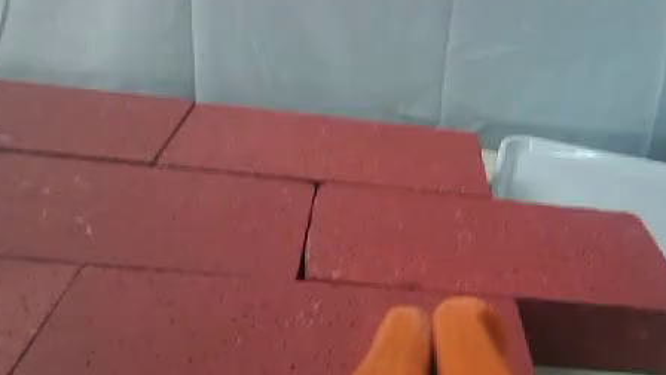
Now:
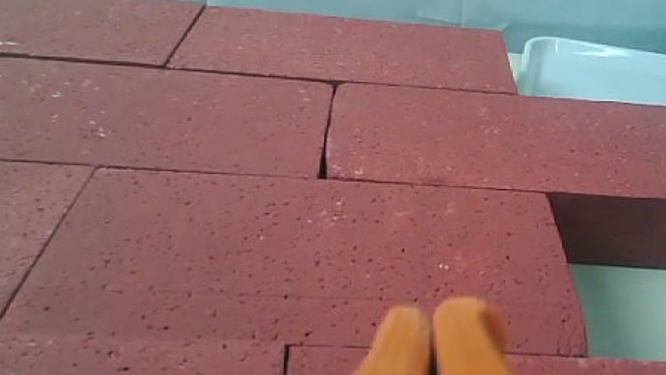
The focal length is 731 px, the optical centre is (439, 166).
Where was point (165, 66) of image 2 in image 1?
[154, 163]
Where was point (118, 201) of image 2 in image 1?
[101, 301]
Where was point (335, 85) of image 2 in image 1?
[317, 185]
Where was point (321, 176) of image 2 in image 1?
[300, 278]
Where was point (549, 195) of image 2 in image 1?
[518, 300]
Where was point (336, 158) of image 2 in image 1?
[315, 259]
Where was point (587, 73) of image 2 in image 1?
[559, 174]
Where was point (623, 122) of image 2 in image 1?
[590, 228]
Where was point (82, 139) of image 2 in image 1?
[70, 236]
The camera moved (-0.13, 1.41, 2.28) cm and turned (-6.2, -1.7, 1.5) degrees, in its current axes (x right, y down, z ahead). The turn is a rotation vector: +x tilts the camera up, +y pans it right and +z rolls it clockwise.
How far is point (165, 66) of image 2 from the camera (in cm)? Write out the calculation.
Match in image 1: (154, 163)
Lens distortion: small
With the camera's turn undone = (154, 163) rotated by (6.2, 1.7, -1.5) degrees = (176, 91)
Parallax in y = 91 − 66 = 25 px
Pixels from centre = 91 − 166 = -75 px
Depth = (focal length × move down − pixels from centre × move ahead) ÷ parallax = (731 × 1.41 − (-75) × 2.28) ÷ 25 = (1030.71 − (-171)) ÷ 25 = 1201.71 ÷ 25 = 48.1 cm
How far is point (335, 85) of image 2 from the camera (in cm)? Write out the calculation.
Match in image 1: (317, 185)
Lens distortion: small
With the camera's turn undone = (317, 185) rotated by (6.2, 1.7, -1.5) degrees = (338, 109)
Parallax in y = 109 − 85 = 24 px
Pixels from centre = 109 − 166 = -57 px
Depth = (focal length × move down − pixels from centre × move ahead) ÷ parallax = (731 × 1.41 − (-57) × 2.28) ÷ 24 = (1030.71 − (-129.96)) ÷ 24 = 1160.67 ÷ 24 = 48.4 cm
